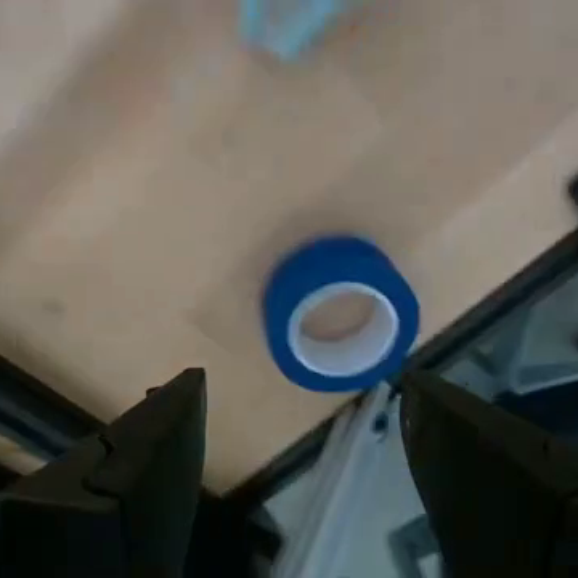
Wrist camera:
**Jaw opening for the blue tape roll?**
0.062 metres

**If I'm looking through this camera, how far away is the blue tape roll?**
Around 0.199 metres.

